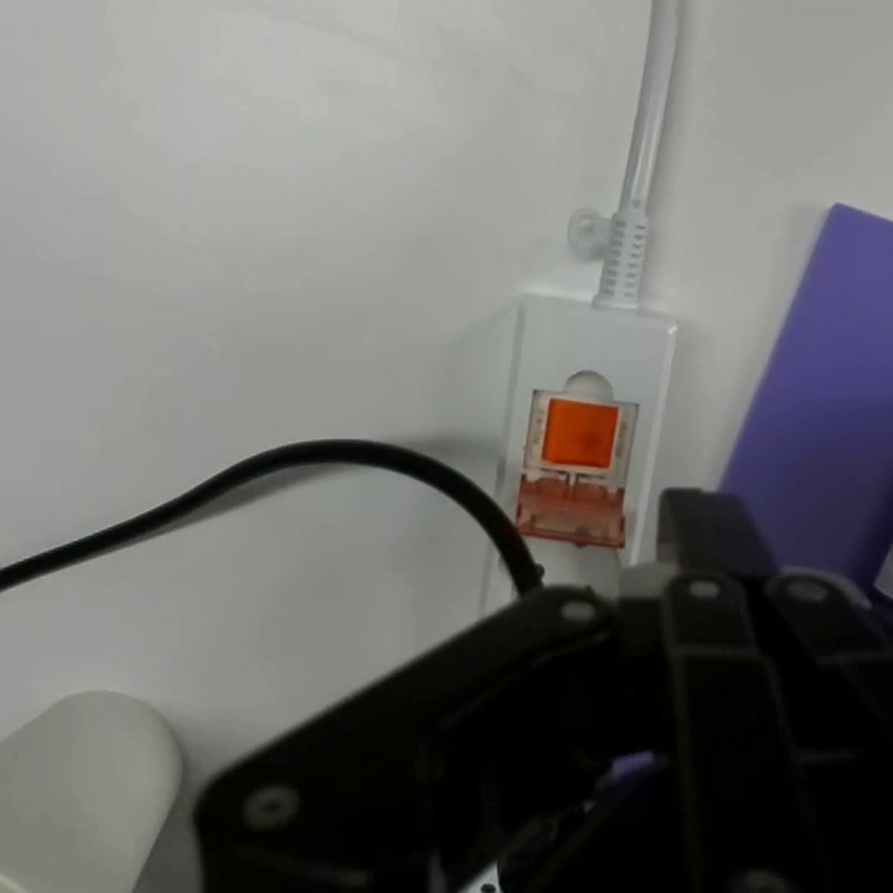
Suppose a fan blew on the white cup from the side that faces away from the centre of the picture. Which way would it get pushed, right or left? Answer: right
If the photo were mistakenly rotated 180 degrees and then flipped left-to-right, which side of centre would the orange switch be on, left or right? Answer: right
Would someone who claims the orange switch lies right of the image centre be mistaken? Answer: no
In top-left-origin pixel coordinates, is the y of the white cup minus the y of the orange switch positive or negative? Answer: positive
